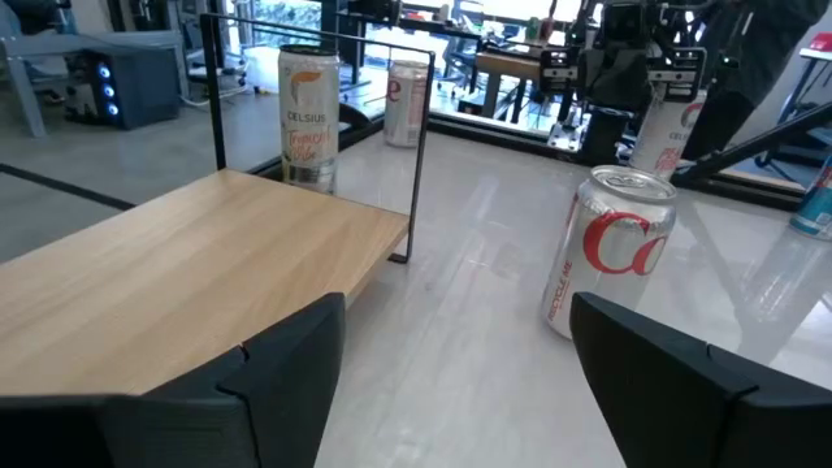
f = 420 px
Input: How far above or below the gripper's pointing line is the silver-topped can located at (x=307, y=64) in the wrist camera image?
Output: Up 7.4 cm.
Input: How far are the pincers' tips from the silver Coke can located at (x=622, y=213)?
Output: Around 18.8 cm.
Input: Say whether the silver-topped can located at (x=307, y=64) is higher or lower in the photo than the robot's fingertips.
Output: Higher.
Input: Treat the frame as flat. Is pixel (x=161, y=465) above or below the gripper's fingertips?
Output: Below.
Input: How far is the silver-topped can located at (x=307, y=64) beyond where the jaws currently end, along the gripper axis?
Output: Around 31.0 cm.
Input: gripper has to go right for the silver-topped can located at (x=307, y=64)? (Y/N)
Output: N.
